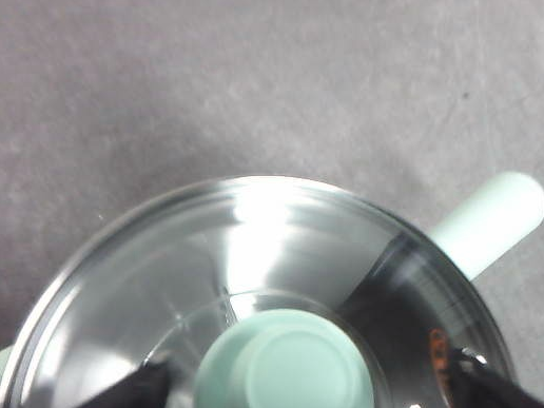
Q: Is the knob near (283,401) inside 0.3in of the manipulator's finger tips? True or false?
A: False.
